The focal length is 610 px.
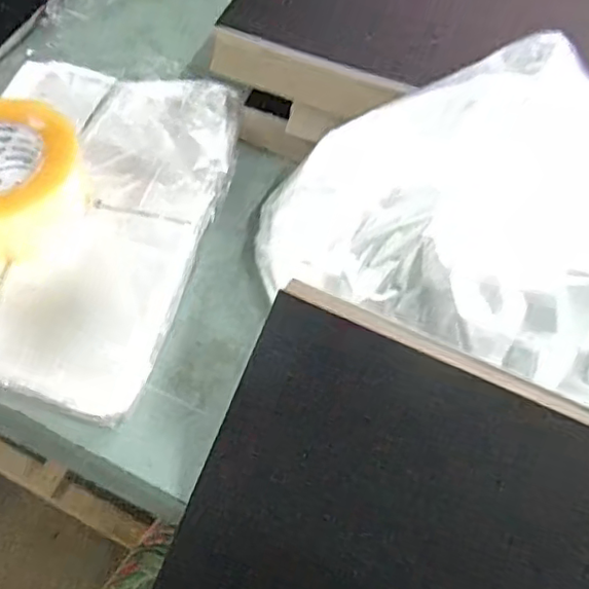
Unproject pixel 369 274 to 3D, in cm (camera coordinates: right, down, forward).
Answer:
(4.6, -1.1, 45.7)

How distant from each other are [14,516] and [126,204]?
981 mm

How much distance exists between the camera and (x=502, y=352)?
0.420m

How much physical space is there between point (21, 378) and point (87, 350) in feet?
0.176

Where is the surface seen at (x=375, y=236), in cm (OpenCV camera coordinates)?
(4.8, -3.6, 44.1)

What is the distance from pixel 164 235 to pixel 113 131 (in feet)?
0.428

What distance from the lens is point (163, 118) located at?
0.560 metres

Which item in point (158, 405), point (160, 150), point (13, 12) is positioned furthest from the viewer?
point (13, 12)

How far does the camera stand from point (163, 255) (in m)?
0.483

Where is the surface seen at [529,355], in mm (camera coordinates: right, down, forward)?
(135, 40, 413)

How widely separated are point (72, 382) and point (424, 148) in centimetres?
29.3

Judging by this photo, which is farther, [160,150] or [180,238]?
[160,150]

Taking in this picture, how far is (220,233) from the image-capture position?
534 millimetres

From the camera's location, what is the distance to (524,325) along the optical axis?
413 millimetres

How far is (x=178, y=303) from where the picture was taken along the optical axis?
0.476 m

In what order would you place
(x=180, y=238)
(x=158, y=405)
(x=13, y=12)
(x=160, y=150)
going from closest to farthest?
(x=158, y=405)
(x=180, y=238)
(x=160, y=150)
(x=13, y=12)

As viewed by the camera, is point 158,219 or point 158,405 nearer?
point 158,405

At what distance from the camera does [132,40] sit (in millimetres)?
664

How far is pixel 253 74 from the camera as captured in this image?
53.5cm

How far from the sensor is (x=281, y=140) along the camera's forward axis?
598mm

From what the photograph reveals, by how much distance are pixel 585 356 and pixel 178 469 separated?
0.912 ft

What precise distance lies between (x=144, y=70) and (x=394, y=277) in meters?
0.312
